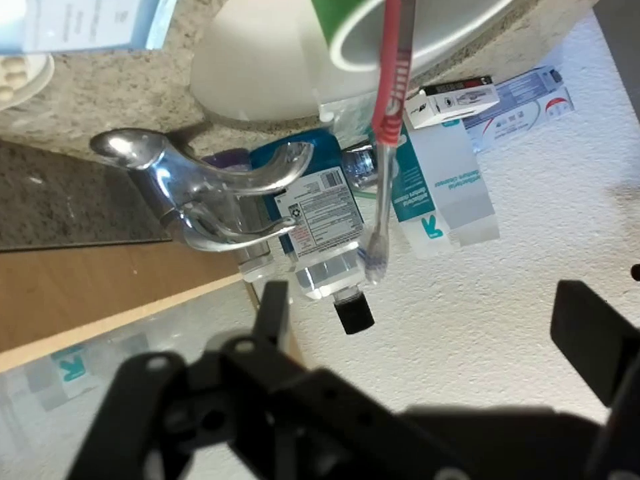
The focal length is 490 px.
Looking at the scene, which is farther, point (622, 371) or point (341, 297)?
point (341, 297)

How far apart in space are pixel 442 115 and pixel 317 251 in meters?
0.246

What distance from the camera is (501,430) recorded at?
90mm

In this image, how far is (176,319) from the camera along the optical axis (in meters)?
0.788

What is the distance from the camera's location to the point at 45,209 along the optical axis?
0.345 metres

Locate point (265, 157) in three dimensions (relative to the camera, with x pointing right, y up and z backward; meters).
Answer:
(-0.069, 0.104, -0.614)

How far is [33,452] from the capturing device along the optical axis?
0.819 meters

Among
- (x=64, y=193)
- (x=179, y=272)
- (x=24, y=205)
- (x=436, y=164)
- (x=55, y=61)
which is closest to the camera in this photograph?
(x=55, y=61)

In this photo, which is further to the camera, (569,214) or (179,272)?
(569,214)

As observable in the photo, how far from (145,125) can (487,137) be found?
58.7 centimetres

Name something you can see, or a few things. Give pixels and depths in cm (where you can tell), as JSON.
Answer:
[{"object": "cup", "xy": [342, 19], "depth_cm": 15.0}, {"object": "toothbrush", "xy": [390, 127]}]

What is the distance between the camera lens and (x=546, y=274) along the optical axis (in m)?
0.888

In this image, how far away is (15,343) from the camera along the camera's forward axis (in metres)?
0.274

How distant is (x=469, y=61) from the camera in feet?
1.957

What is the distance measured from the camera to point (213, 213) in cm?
45.9

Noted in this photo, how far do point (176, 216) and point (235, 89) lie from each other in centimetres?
12.7

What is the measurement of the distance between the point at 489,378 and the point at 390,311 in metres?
0.223

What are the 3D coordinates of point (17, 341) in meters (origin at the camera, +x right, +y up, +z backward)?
(-0.169, -0.057, -0.276)
